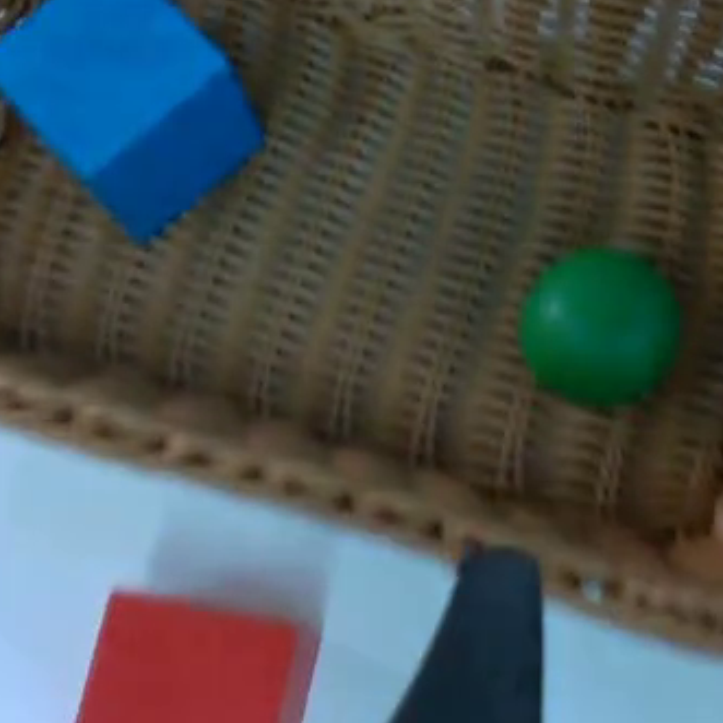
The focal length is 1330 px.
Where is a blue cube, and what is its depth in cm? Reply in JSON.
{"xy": [108, 70], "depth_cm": 36.4}
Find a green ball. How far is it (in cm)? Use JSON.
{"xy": [603, 322], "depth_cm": 35.7}
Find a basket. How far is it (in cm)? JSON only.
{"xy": [501, 81], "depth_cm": 42.5}
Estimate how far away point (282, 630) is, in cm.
34.0
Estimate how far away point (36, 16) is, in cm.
36.8
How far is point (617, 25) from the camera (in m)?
0.400
